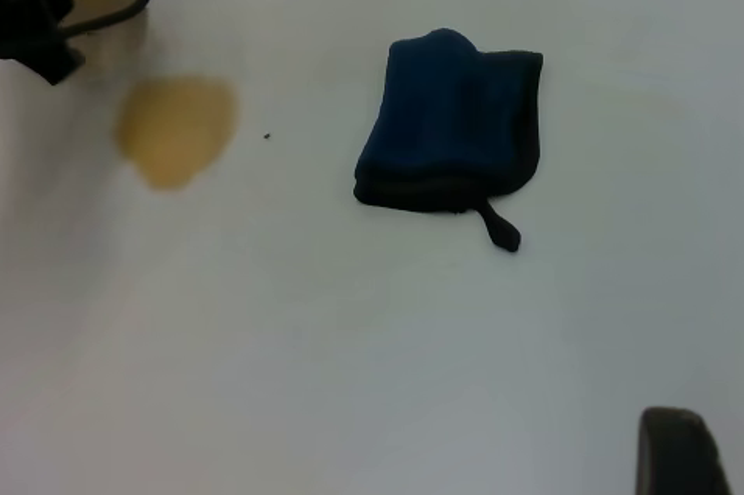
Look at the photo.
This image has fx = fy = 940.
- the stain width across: 74 mm
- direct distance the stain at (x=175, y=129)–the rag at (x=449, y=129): 180 mm
